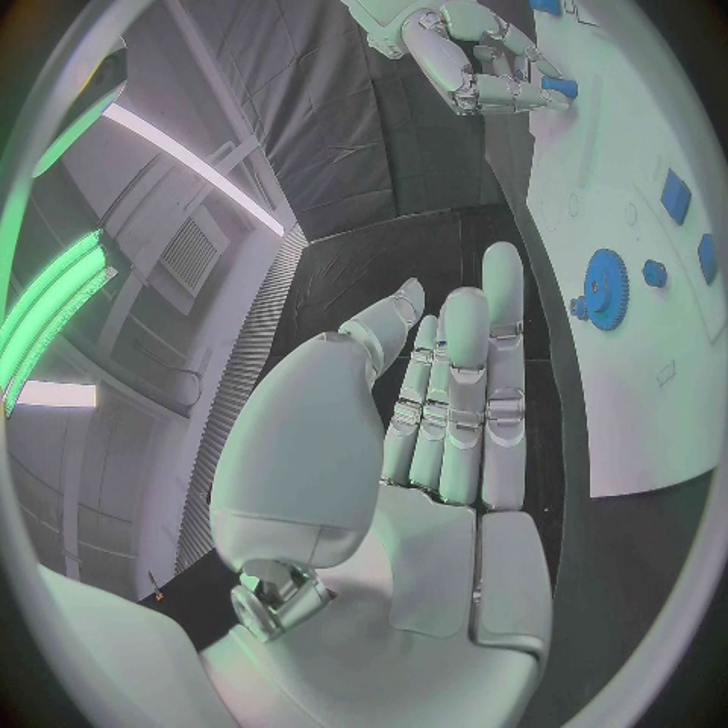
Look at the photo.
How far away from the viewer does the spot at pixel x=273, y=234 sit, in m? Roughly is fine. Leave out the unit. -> 2.04
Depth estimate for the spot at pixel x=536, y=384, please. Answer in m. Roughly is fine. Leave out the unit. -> 0.64
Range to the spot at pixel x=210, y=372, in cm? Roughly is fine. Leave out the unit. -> 151
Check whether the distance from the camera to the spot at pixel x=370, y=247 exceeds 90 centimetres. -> Yep.
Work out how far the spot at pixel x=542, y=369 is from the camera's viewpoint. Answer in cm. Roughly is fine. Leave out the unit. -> 64
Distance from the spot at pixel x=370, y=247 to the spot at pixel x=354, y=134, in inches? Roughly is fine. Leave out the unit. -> 22
